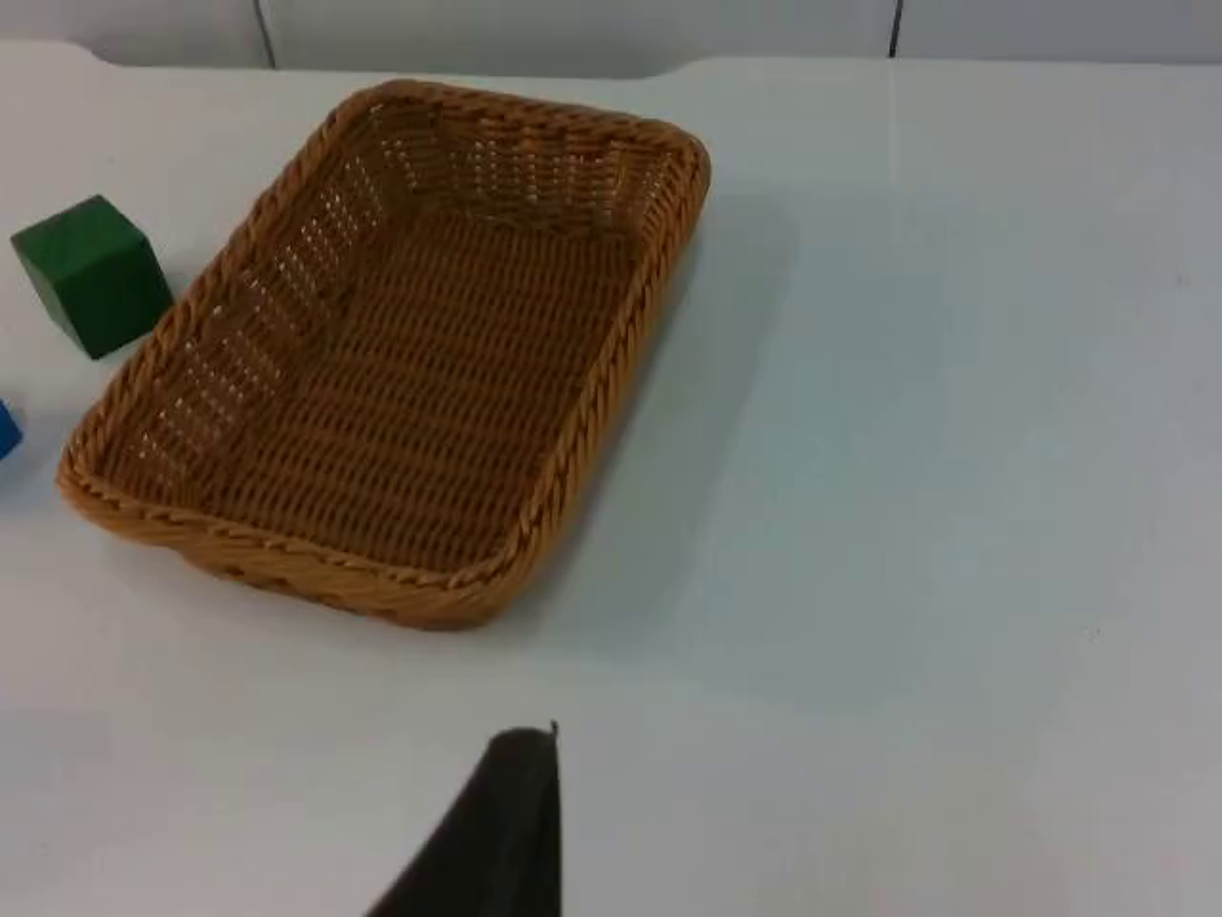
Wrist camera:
Which horizontal direction in the frame leads the green cube @ <90, 266> to the basket @ <363, 419>?
(A) left
(B) right
B
With fingers that open to 1.6 in, is the green cube @ <90, 266> narrow enough for the gripper to close around it?
(A) No
(B) Yes
A
Starting at the basket @ <363, 419> in the picture, would you move down or up to reach the green cube @ <90, 266>?
(A) up
(B) down
A
